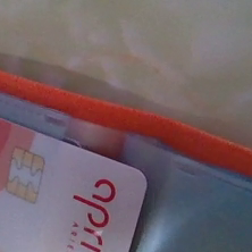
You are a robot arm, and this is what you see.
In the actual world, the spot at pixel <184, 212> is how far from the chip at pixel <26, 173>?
Roughly 3.7cm
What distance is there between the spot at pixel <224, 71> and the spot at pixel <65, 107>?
Roughly 3.5cm
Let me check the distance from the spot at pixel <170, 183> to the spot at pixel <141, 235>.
Roughly 1.3cm
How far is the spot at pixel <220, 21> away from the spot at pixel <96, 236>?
Roughly 5.1cm
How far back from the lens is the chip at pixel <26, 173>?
Roughly 10.2cm
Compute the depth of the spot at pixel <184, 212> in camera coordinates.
Roughly 8.9cm
